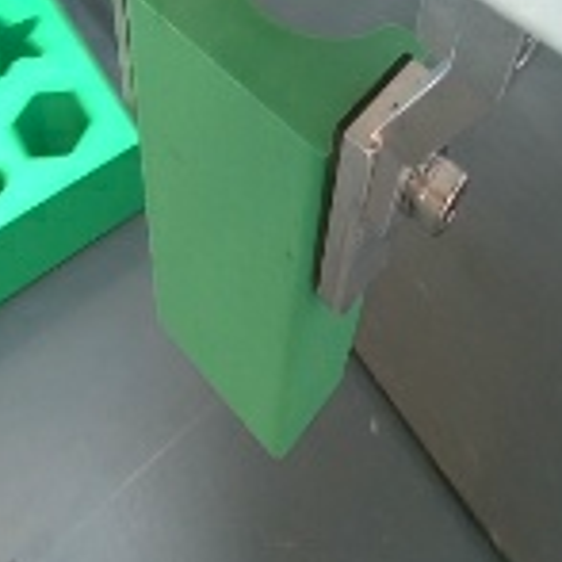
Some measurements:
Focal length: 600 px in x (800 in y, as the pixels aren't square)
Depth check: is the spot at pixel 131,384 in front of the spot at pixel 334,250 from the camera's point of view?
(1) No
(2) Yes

(1)

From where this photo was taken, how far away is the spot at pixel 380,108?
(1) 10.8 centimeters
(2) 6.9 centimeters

(1)

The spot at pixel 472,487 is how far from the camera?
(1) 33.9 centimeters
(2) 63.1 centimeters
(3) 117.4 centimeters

(1)

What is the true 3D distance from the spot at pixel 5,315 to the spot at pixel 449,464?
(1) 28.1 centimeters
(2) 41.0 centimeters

(1)

